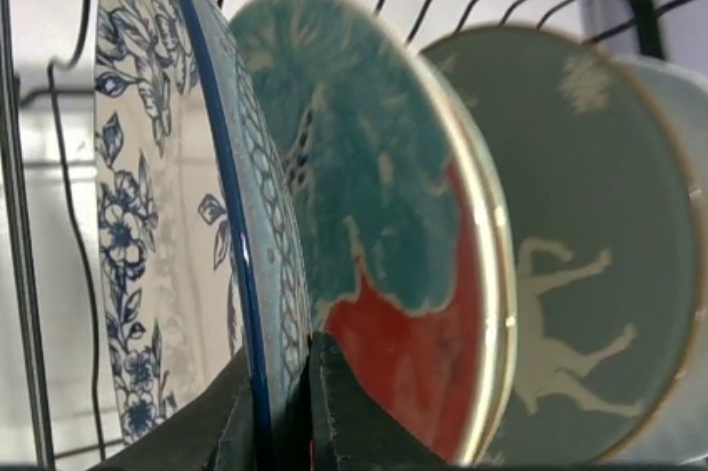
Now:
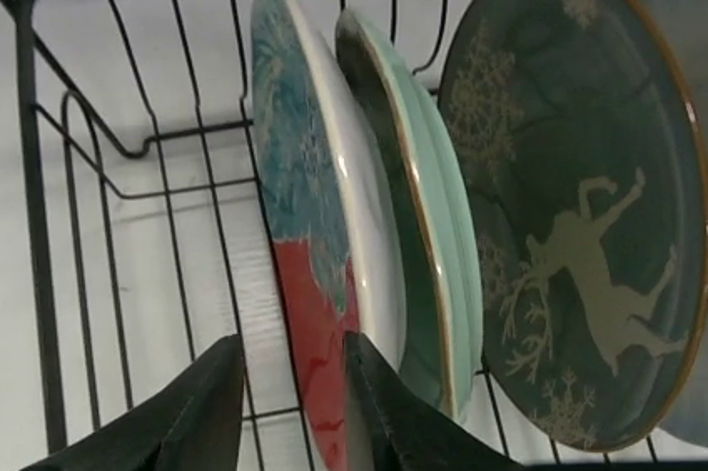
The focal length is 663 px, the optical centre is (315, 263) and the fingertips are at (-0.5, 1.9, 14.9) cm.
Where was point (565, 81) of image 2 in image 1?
[530, 144]
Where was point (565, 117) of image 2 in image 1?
[518, 177]
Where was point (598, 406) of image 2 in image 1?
[507, 437]
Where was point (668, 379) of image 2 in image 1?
[606, 435]
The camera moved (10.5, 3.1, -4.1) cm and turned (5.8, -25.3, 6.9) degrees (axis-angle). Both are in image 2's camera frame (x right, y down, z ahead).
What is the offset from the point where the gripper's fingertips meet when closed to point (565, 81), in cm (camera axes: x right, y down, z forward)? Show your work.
In image 1: (530, 144)
Lens distortion: small
Corrected for the turn = (530, 144) rotated by (-5.8, 25.3, -6.9) degrees = (911, 136)
Shift in x = 911 - 565 = 346 px
Pixels from centre = 911 - 315 = 596 px
Depth = (focal length * move right - pixels from centre * move ahead) / shift = (663 * 10.5 - 596 * (-4.1)) / 346 = (6961.5 - (-2443.6)) / 346 = 9405.1 / 346 = 27.2 cm
Right of the camera = (x - centre x) * depth / focal length = (565 - 315) * 27.2 / 663 = 10.3 cm
Down from the camera = (y - centre y) * depth / focal length = (81 - 263) * 27.2 / 663 = -7.5 cm
From the fingertips = (right, down, depth) - fingertips = (10.3, -7.5, 27.2) - (-0.5, 1.9, 14.9) = (10.8, -9.4, 12.3) cm
Would closing now pinch that exact spot? no
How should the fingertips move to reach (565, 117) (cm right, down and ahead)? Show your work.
In image 1: (518, 177)
Lens distortion: small
Corrected for the turn = (518, 177) rotated by (-5.8, 25.3, -6.9) degrees = (900, 180)
Shift in x = 900 - 565 = 335 px
Pixels from centre = 900 - 315 = 585 px
Depth = (focal length * move right - pixels from centre * move ahead) / shift = (663 * 10.5 - 585 * (-4.1)) / 335 = (6961.5 - (-2398.5)) / 335 = 9360 / 335 = 27.9 cm
Right of the camera = (x - centre x) * depth / focal length = (565 - 315) * 27.9 / 663 = 10.5 cm
Down from the camera = (y - centre y) * depth / focal length = (117 - 263) * 27.9 / 663 = -6.1 cm
From the fingertips = (right, down, depth) - fingertips = (10.5, -6.1, 27.9) - (-0.5, 1.9, 14.9) = (11.0, -8.0, 13.0) cm
Would closing now pinch that exact spot? no
